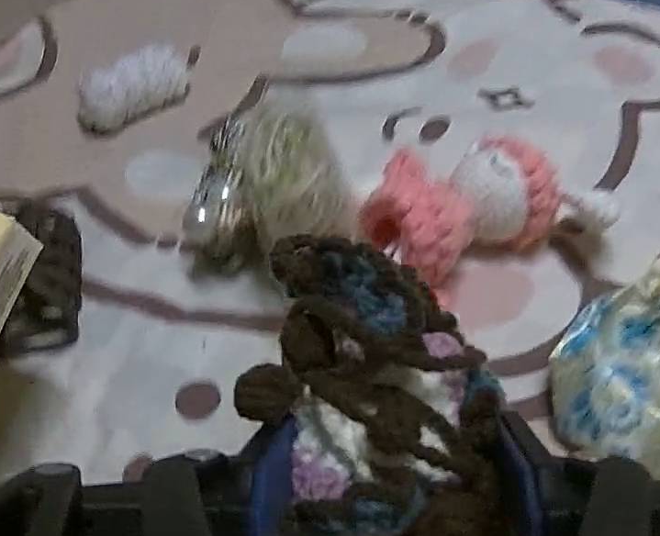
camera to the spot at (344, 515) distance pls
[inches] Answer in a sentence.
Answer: The spot at (344, 515) lies at roughly 4.5in from the camera.
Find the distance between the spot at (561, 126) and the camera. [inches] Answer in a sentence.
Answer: The estimated depth of the spot at (561, 126) from the camera is 15.4in.
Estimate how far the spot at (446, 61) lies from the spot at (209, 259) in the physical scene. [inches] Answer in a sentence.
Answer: The 3D distance between the spot at (209, 259) and the spot at (446, 61) comes to 8.6in.
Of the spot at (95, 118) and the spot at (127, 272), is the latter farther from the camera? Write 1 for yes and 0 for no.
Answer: 0
